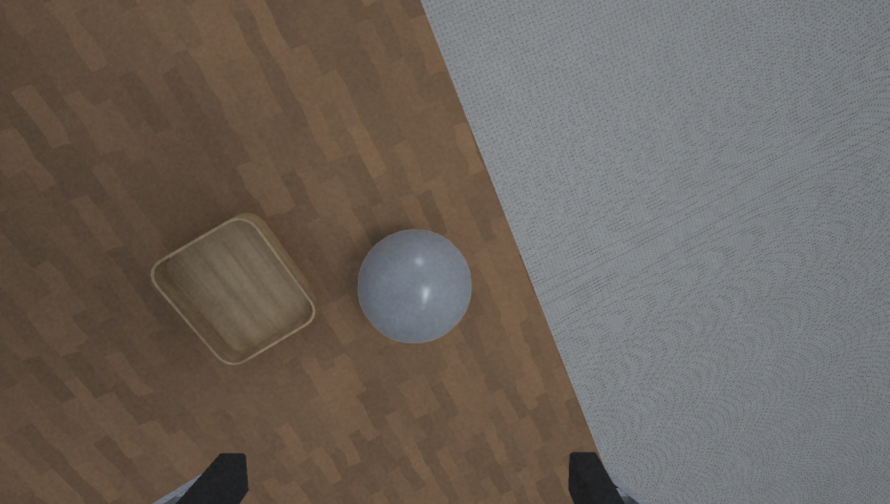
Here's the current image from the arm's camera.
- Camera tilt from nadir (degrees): 18°
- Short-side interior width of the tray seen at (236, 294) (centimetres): 6 centimetres
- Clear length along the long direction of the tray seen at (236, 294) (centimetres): 7 centimetres
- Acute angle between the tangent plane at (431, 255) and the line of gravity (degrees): 41°
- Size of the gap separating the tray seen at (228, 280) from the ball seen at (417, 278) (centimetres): 3 centimetres
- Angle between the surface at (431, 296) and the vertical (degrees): 79°
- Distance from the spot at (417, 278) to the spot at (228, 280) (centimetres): 13 centimetres
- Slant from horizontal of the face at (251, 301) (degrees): 0°
